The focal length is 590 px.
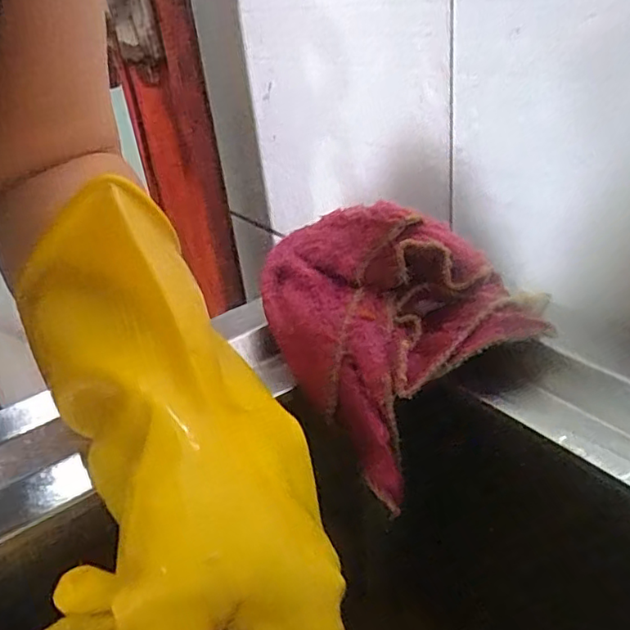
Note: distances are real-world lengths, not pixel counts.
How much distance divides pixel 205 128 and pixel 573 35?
313mm

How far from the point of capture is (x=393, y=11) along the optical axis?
13.08 inches

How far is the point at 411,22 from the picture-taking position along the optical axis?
0.324m

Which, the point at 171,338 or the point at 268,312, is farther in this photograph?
the point at 268,312

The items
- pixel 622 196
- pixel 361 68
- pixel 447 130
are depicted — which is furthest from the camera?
pixel 361 68

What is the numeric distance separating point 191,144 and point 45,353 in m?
0.285

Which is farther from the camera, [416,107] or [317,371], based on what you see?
[416,107]

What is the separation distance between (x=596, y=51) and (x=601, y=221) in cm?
7.5

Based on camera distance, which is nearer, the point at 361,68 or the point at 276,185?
the point at 361,68

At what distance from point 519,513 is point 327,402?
0.096 m

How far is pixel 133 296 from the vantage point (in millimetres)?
233

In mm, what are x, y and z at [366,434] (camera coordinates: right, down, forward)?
(22, 51, 253)

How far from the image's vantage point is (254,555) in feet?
0.590

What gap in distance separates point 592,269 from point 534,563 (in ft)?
0.456

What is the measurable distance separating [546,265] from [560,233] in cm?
1.8

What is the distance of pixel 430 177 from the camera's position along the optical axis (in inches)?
13.91

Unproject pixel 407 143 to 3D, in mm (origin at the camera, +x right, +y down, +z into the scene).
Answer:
(56, -104, 359)

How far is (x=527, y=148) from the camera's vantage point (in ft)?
0.966

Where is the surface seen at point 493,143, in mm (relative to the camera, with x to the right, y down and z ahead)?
(94, -90, 310)

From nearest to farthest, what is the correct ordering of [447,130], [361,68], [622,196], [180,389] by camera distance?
1. [180,389]
2. [622,196]
3. [447,130]
4. [361,68]

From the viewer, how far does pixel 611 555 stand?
8.84 inches

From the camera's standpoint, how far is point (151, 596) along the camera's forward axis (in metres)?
0.169

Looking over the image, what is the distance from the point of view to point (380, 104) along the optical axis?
14.41 inches
